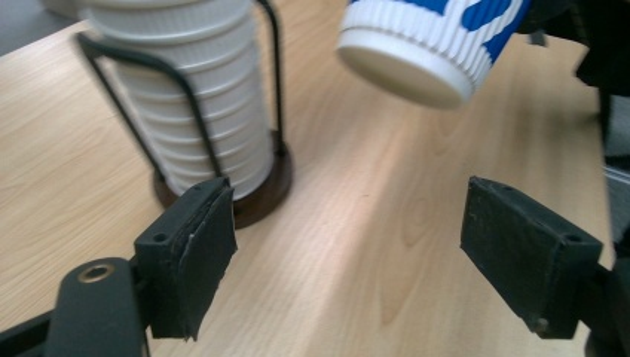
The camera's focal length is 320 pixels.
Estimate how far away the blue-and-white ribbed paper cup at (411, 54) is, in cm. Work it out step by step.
Actual size: about 5.6 cm
Opposite edges: (339, 54), (498, 54)
Size in pixels = 498 - 339 = 159 px
Distance from the camera = focal length * actual size / size in pixels = 320 * 5.6 / 159 = 11.3 cm
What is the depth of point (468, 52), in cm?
10.5
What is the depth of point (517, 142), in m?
0.295
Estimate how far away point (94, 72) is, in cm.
16.6
